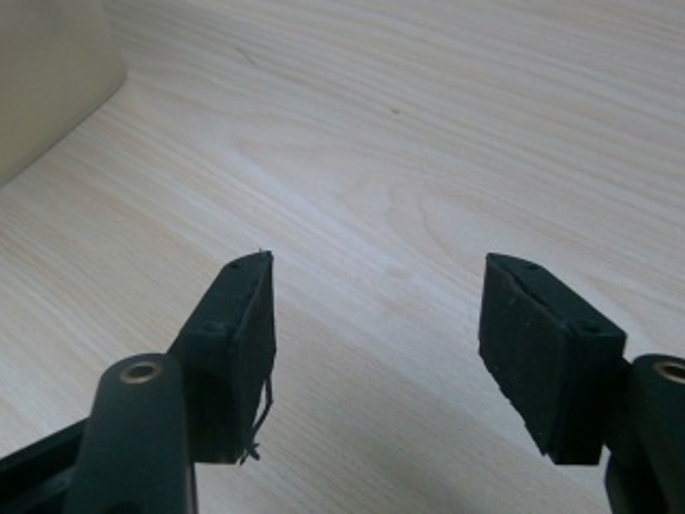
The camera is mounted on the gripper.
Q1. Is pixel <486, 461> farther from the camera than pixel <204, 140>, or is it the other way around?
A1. Pixel <204, 140>.

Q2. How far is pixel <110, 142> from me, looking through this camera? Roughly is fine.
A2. 0.22 metres.

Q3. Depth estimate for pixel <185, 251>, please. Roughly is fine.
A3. 0.18 metres.

